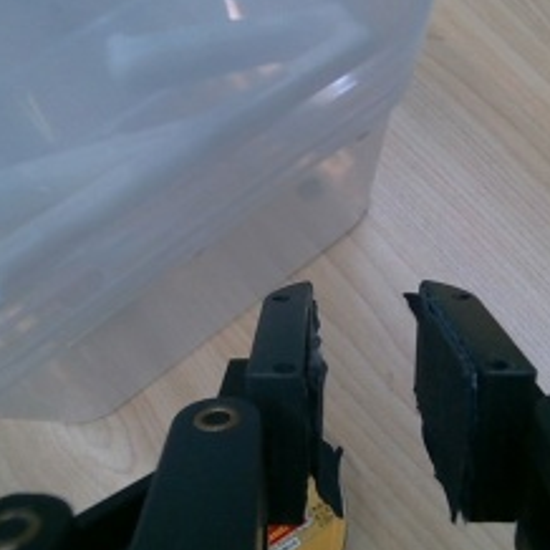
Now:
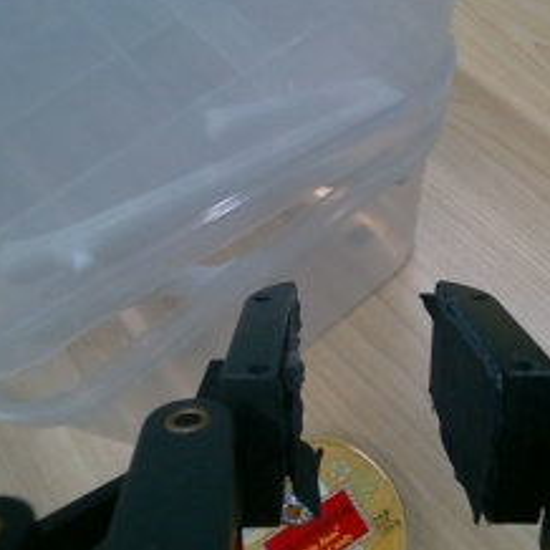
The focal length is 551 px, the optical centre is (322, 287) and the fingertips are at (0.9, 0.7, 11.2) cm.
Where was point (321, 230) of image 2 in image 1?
[269, 189]
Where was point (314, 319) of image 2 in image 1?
[256, 280]
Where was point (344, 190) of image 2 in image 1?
[296, 148]
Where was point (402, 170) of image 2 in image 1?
[364, 124]
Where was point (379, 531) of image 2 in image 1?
[317, 521]
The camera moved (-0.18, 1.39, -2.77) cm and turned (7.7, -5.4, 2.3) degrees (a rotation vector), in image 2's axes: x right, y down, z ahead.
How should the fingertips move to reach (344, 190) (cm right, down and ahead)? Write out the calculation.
Match in image 1: (296, 148)
Lens distortion: small
Corrected for the turn = (296, 148) rotated by (-7.7, 5.4, -2.3) degrees = (344, 225)
Disparity in y = 225 − 190 = 35 px
Pixels from centre = 225 − 287 = -62 px
Depth = (focal length × move down − pixels from centre × move ahead) ÷ disparity = (551 × 1.39 − (-62) × (-2.77)) ÷ 35 = (765.89 − 171.74) ÷ 35 = 594.15 ÷ 35 = 17.0 cm
Right of the camera = (x − centre x) × depth ÷ focal length = (344 − 322) × 17.0 ÷ 551 = 0.7 cm
Down from the camera = (y − centre y) × depth ÷ focal length = (190 − 287) × 17.0 ÷ 551 = -3.0 cm
From the fingertips = (right, down, depth) − fingertips = (0.7, -3.0, 17.0) − (0.9, 0.7, 11.2) = (-0.2, -3.7, 5.8) cm
Is that point where the fingertips would close? no
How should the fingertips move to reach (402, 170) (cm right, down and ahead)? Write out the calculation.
Match in image 1: (364, 124)
Lens distortion: small
Corrected for the turn = (364, 124) rotated by (-7.7, 5.4, -2.3) degrees = (410, 198)
Disparity in y = 198 − 170 = 28 px
Pixels from centre = 198 − 287 = -89 px
Depth = (focal length × move down − pixels from centre × move ahead) ÷ disparity = (551 × 1.39 − (-89) × (-2.77)) ÷ 28 = (765.89 − 246.53) ÷ 28 = 519.36 ÷ 28 = 18.5 cm
Right of the camera = (x − centre x) × depth ÷ focal length = (402 − 322) × 18.5 ÷ 551 = 2.7 cm
Down from the camera = (y − centre y) × depth ÷ focal length = (170 − 287) × 18.5 ÷ 551 = -3.9 cm
From the fingertips = (right, down, depth) − fingertips = (2.7, -3.9, 18.5) − (0.9, 0.7, 11.2) = (1.8, -4.6, 7.3) cm
Is that point where the fingertips would close? no
